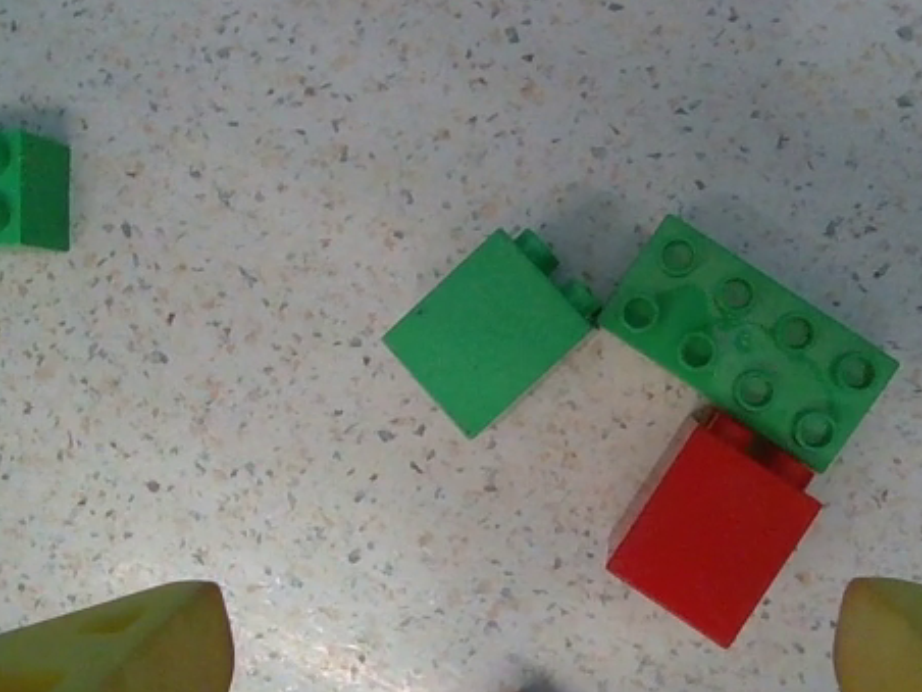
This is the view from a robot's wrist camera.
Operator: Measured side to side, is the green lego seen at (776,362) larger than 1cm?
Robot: yes
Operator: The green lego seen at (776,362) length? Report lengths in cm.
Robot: 6cm.
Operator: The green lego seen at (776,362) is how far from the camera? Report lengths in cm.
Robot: Its depth is about 18cm.
